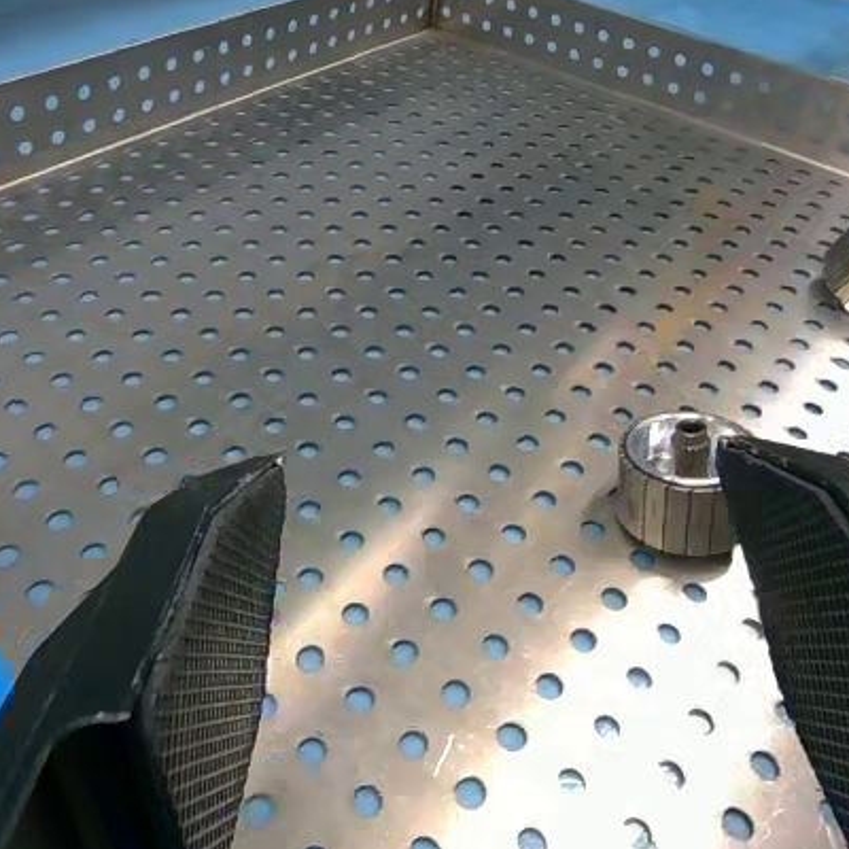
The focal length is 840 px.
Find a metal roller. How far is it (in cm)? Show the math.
Pixel: (669, 501)
Opposite edges: (671, 552), (684, 412)
Apparent span = sqrt((684 - 671)^2 + (552 - 412)^2) = 141 px
Real span: about 3.8 cm
Distance = focal length * real span / apparent span = 840 * 3.8 / 141 = 22.6 cm
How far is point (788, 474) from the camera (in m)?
0.090
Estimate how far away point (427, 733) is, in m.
0.182
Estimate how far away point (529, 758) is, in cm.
17.9
